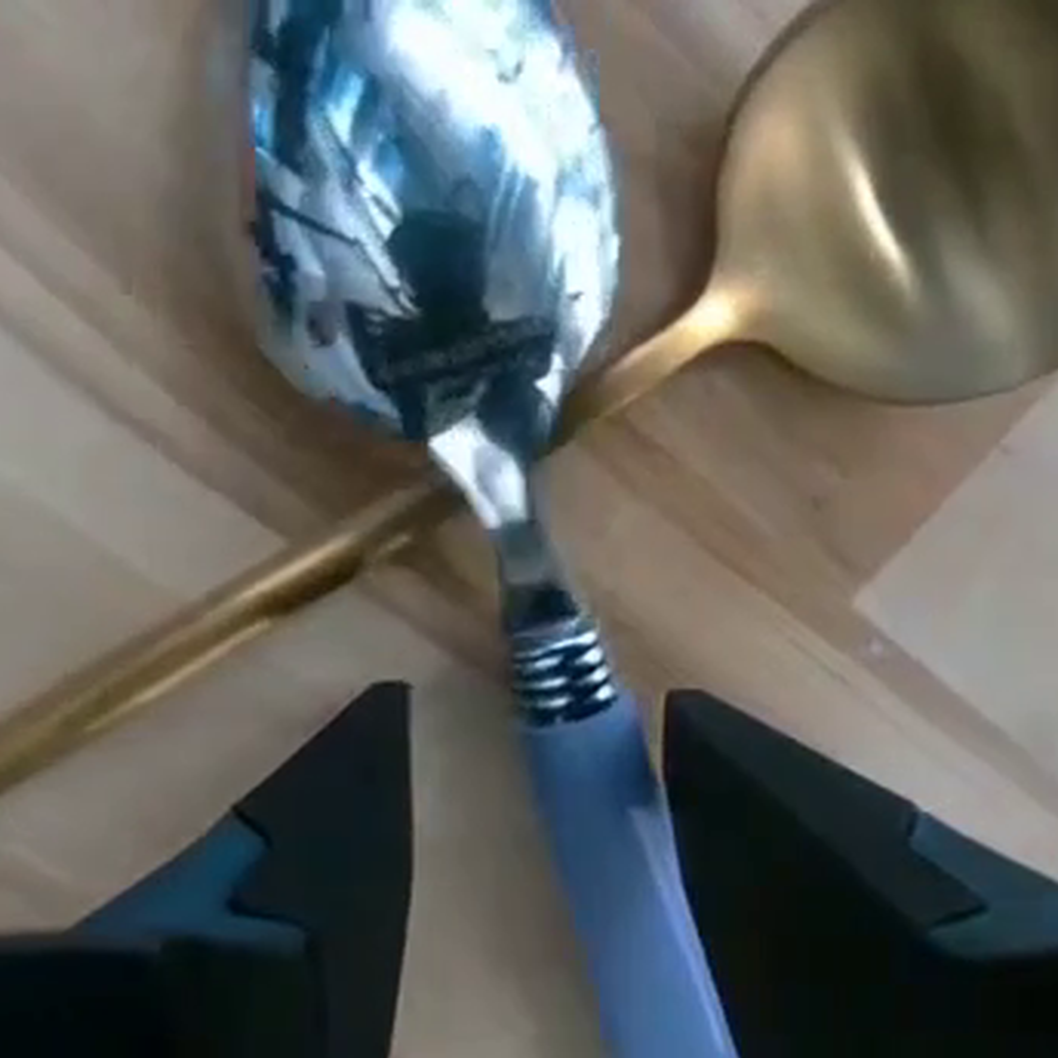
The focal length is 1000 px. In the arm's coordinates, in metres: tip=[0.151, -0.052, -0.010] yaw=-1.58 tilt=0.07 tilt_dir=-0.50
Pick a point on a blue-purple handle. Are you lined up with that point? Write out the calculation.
Blue-purple handle: at (579, 767)
Spot straight below the gripper: (566, 723)
Offset right in the image ~ 0.001 m
Offset up in the image ~ 0.000 m
Image right, in the arm's axes = (cos(yaw), sin(yaw)) = (cos(-1.58), sin(-1.58)) = (-0.009, -1.000)
Image up, in the arm's axes = (-sin(yaw), cos(yaw)) = (1.000, -0.009)
Move = offset right * image right + offset up * image up = 0.001 * (-0.009, -1.000) + 0.000 * (1.000, -0.009) = (0.000, -0.001) m
New position = tip + move = (0.151, -0.052) + (0.000, -0.001) = (0.151, -0.053) m
Length of the move = sqrt(0.000**2 + (-0.001)**2) = 0.001 m
Lined up (within 0.02 m)? 0.001 < 0.02, so yes
